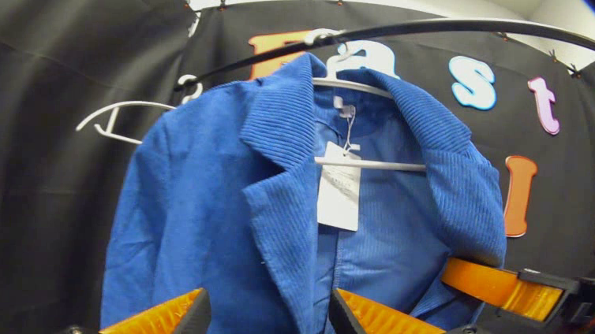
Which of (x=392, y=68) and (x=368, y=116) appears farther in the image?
(x=392, y=68)

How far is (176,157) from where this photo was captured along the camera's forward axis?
9.08 inches

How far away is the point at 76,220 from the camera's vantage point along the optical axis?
51.1cm

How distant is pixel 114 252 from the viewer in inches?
8.40

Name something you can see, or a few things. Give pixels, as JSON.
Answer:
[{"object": "empty white hanger", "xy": [132, 105]}, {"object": "white tag", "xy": [339, 195]}, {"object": "dark rail", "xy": [480, 26]}, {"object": "blue jacket", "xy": [243, 217]}]

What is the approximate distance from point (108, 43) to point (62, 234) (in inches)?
26.51

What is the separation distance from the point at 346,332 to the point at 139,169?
257 millimetres

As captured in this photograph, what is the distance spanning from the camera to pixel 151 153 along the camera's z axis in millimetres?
231

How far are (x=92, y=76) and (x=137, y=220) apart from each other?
0.631 m

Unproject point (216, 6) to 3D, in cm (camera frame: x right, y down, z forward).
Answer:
(-38.6, -93.9, 99.6)

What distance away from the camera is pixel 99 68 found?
20.83 inches

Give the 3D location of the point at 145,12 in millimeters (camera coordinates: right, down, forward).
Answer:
(-542, -662, 640)

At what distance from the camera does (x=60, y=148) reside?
44.6 centimetres

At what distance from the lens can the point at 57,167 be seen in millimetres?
439

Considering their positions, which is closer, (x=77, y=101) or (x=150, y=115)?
(x=77, y=101)

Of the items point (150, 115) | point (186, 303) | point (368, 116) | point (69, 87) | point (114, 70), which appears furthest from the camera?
point (150, 115)

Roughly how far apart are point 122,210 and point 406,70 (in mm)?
886

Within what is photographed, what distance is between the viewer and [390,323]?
0.316ft
